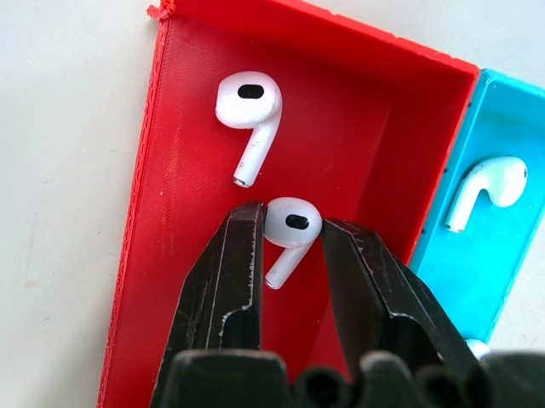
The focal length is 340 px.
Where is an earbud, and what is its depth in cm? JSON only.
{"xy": [249, 104], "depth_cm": 8.6}
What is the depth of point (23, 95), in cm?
9.1
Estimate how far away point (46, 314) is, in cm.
10.7
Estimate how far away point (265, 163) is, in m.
0.10
